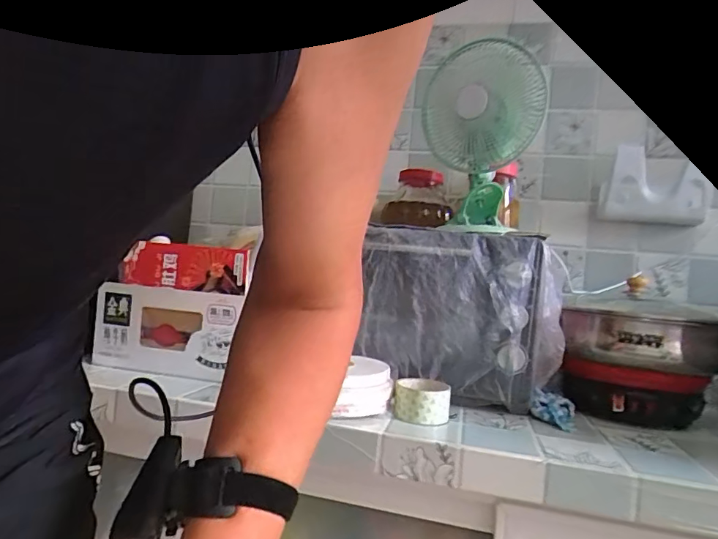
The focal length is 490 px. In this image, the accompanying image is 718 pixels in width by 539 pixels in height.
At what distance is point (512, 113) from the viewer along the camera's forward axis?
0.799m

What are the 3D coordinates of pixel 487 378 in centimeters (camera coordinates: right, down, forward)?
(20.9, 17.7, 79.5)

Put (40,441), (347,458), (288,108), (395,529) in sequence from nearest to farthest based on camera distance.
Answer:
1. (288,108)
2. (40,441)
3. (347,458)
4. (395,529)

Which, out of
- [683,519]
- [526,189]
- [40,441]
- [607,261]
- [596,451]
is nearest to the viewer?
[40,441]

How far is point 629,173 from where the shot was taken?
0.887 metres

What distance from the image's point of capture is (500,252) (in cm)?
74.3

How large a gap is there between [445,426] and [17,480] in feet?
1.758

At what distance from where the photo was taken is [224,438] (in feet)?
1.087

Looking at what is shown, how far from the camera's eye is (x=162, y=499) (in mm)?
324

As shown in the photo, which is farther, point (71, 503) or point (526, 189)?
point (526, 189)

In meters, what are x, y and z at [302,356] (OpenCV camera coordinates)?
(-0.039, 0.060, 0.339)

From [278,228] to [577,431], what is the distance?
1.944 ft

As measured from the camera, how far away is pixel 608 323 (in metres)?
0.789

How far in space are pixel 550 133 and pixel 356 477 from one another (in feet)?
2.611

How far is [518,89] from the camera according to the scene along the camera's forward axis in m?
0.800

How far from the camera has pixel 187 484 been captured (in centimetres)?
32.8

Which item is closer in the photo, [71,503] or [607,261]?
[71,503]

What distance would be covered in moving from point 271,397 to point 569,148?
2.931ft

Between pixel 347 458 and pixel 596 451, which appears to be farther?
pixel 347 458

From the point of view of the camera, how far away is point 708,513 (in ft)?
1.830

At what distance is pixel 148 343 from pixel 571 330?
2.335 ft

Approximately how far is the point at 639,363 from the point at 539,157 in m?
0.473

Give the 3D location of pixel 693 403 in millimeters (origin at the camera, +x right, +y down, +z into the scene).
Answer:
(503, 202, 735)
